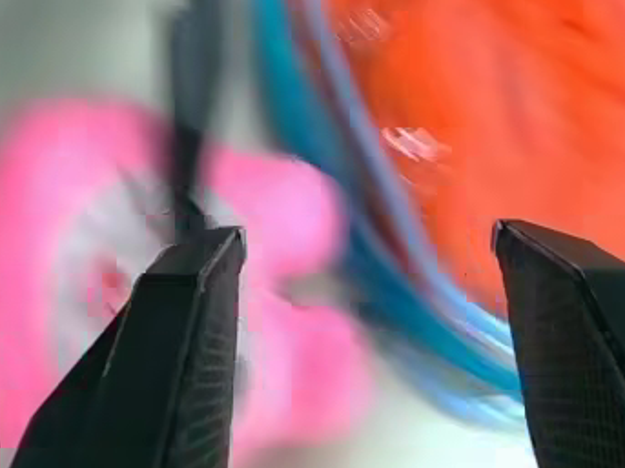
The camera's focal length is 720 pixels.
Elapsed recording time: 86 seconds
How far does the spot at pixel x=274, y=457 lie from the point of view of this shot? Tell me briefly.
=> About 18.5 centimetres.
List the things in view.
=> pink and white soft-looking object, dark strap, blue bands, orange material, two black gripper fingers, pale surface
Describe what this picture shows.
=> A blurry close-up between two black gripper fingers shows a soft-looking pink and white object with a dark strap, beside blue bands and a bright orange surface.
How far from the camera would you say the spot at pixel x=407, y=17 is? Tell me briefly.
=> Close to 23.8 centimetres.
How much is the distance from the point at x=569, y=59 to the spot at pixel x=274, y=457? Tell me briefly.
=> roughly 16.0 centimetres
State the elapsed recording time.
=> The elapsed recording time is 86 seconds.
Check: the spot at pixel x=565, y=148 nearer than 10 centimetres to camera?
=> No
